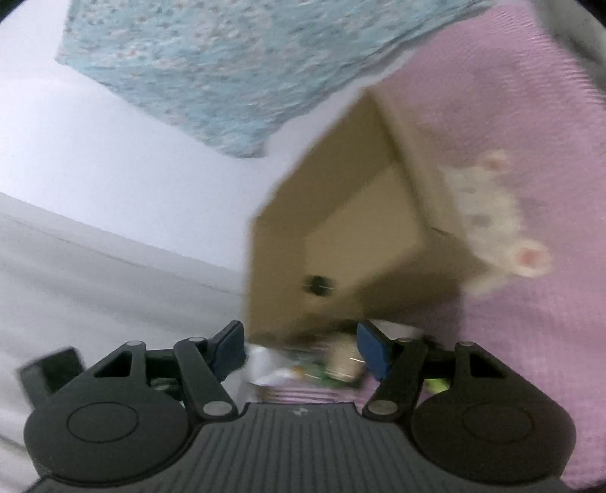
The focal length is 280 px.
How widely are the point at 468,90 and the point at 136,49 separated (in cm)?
104.1

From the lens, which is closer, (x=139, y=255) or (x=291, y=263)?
(x=291, y=263)

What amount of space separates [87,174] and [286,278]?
2.801 ft

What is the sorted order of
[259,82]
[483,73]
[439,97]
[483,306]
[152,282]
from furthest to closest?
1. [152,282]
2. [259,82]
3. [439,97]
4. [483,73]
5. [483,306]

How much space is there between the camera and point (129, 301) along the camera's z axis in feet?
3.38

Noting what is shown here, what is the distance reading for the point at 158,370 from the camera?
73 mm

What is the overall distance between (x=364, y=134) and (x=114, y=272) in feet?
3.67

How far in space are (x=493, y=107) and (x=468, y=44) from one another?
129mm

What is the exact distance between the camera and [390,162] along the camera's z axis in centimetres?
35.9

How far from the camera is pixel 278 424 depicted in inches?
1.99

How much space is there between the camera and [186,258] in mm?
939

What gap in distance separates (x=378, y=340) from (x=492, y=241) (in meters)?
0.20

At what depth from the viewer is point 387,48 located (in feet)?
2.23

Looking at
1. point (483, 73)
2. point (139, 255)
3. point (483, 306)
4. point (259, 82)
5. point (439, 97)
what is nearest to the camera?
point (483, 306)

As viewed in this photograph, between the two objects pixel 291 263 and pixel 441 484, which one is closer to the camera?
pixel 441 484

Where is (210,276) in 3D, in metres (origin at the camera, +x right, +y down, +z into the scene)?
(-0.361, 0.067, 1.101)

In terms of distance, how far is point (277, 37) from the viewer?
26.98 inches

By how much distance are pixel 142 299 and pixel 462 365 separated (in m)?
1.24

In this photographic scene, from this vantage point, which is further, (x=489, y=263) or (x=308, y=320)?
(x=308, y=320)

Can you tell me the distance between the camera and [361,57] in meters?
0.73

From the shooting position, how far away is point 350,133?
0.32 meters

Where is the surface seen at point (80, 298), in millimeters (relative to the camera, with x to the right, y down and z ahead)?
(-899, 157, 894)

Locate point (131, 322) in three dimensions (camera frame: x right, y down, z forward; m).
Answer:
(-0.710, 0.265, 1.019)
